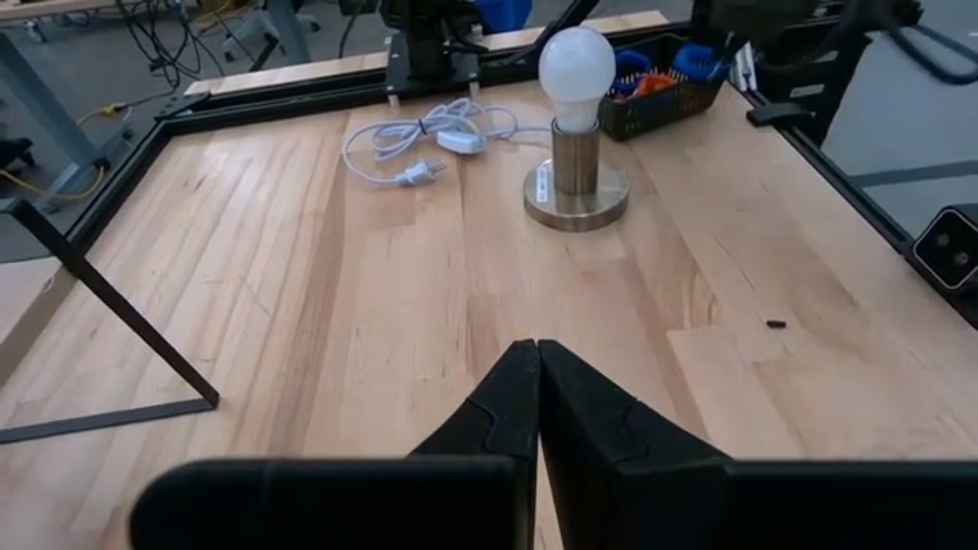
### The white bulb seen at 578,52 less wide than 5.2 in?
Yes.

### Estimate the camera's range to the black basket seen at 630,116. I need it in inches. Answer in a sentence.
The black basket seen at 630,116 has a depth from the camera of 20.1 in.

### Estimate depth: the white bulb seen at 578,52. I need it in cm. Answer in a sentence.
The distance between the lens and the white bulb seen at 578,52 is 36.7 cm.

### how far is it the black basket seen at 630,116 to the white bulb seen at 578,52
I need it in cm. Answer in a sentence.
In the real scene, the black basket seen at 630,116 and the white bulb seen at 578,52 are separated by 16.2 cm, point to point.

